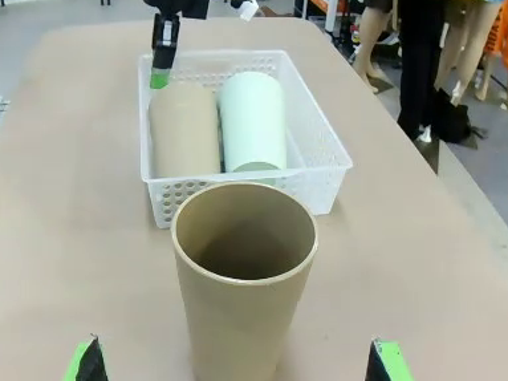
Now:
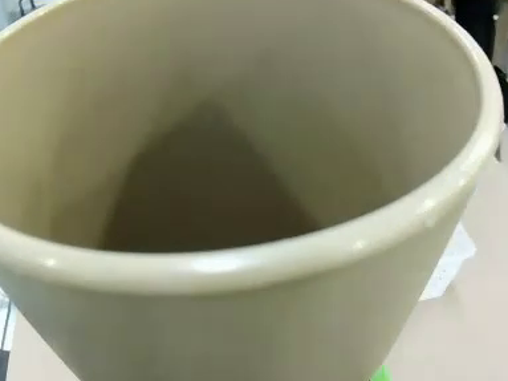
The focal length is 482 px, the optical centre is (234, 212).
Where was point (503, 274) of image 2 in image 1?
[390, 203]
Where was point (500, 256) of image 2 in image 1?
[390, 191]
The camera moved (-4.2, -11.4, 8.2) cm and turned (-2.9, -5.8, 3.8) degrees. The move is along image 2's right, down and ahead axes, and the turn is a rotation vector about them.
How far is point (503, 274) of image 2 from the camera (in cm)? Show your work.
In image 1: (390, 203)
Lens distortion: too large to triangulate
Estimated depth ≈ 44.2 cm
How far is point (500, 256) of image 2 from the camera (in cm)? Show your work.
In image 1: (390, 191)
Lens distortion: too large to triangulate
Estimated depth ≈ 45.8 cm
